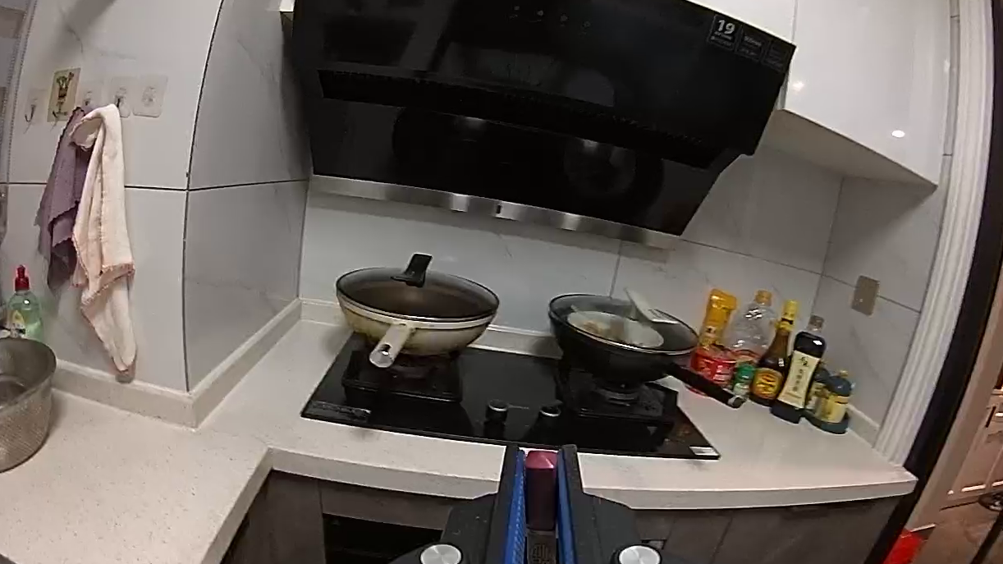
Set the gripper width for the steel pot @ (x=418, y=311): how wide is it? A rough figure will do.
Best guess: 18 centimeters.
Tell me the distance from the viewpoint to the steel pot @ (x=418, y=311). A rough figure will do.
It's about 88 centimeters away.
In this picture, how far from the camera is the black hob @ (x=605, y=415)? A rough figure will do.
That's 98 centimeters.
